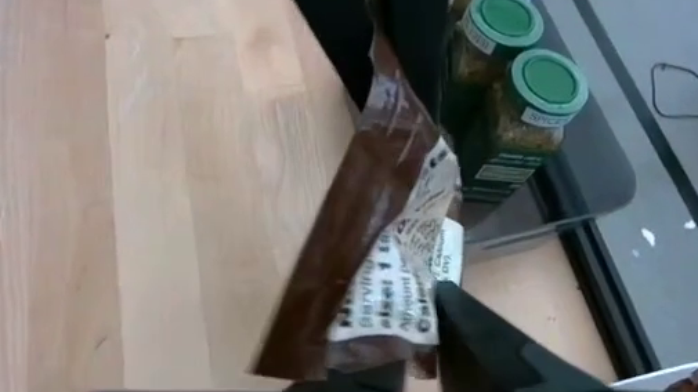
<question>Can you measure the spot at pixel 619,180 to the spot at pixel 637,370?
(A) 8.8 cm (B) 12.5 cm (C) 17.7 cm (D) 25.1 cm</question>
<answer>B</answer>
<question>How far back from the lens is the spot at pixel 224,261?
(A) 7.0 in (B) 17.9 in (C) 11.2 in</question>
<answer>C</answer>
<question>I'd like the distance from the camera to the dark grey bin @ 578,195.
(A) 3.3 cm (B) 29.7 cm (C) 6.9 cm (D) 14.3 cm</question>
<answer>B</answer>
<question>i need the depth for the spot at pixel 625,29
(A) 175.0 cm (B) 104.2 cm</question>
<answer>A</answer>
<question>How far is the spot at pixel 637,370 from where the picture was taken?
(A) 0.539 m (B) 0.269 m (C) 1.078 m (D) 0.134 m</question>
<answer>B</answer>
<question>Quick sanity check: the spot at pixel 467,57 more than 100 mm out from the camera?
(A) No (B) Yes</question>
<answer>B</answer>
